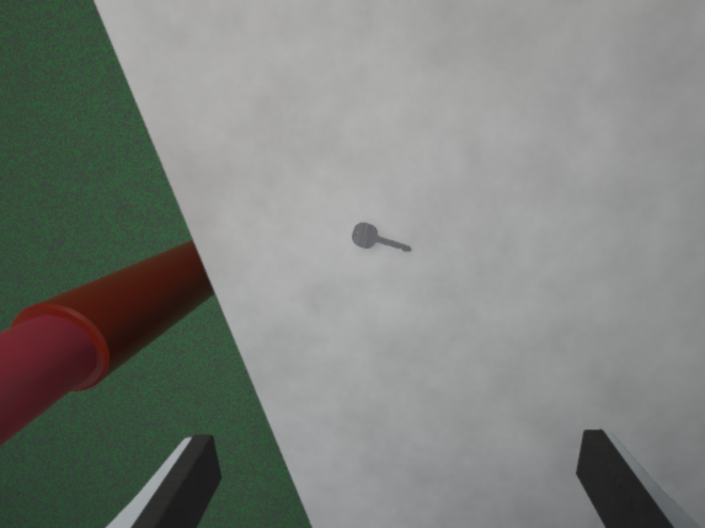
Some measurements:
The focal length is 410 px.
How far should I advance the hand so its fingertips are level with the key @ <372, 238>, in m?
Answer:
approximately 0.257 meters
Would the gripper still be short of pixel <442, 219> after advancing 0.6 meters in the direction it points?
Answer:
no
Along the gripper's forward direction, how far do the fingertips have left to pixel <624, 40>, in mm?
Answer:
approximately 265 millimeters
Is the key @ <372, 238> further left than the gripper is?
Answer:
yes
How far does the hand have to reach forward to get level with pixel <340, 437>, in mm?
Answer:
approximately 254 millimeters
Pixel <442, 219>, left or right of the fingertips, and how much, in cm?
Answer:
4.1 centimeters right
